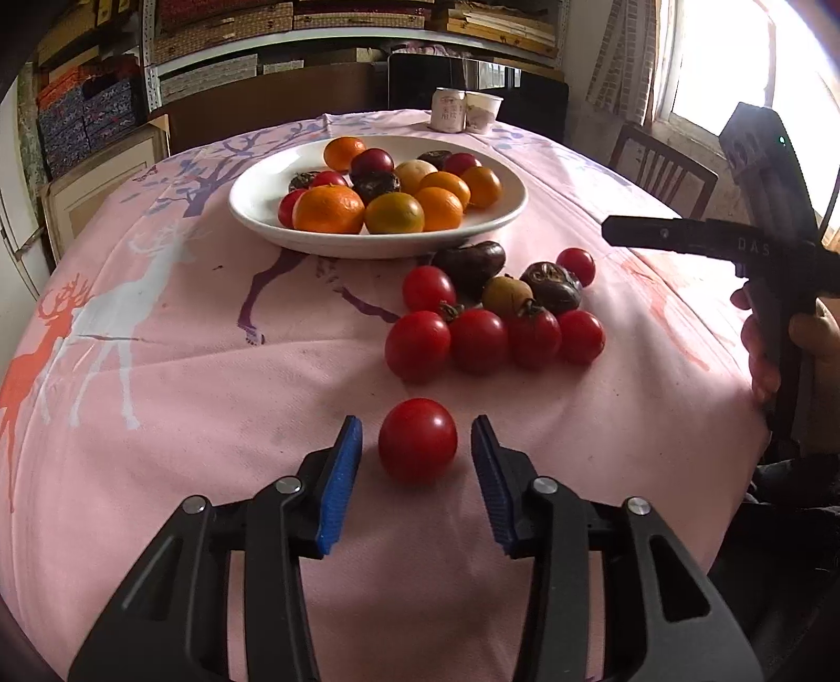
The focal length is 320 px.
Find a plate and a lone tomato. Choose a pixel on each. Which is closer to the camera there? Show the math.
Plate: at (252, 202), depth ≈ 23.2 cm
Lone tomato: at (418, 439), depth ≈ 10.3 cm
Compare the depths: 10.3 < 23.2
Answer: lone tomato
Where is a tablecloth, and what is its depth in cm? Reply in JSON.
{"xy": [184, 368], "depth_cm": 14.4}
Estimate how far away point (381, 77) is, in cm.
95.4
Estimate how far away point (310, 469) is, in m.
0.084
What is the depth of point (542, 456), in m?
0.125
